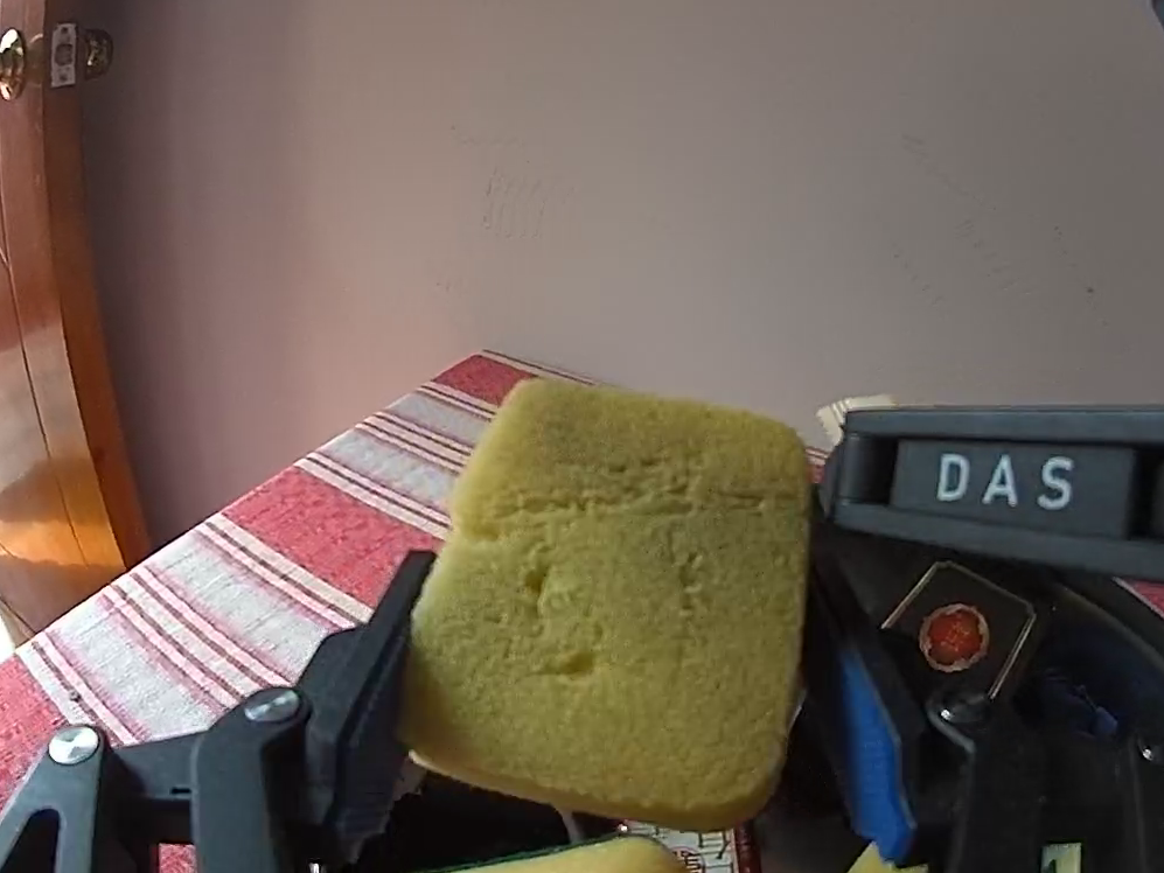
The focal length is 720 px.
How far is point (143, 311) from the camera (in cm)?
64.0
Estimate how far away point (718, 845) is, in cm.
14.4
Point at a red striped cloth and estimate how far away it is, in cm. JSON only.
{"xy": [231, 637], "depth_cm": 23.4}
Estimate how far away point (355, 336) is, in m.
0.529
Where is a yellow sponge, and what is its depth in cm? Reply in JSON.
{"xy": [614, 595], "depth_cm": 9.7}
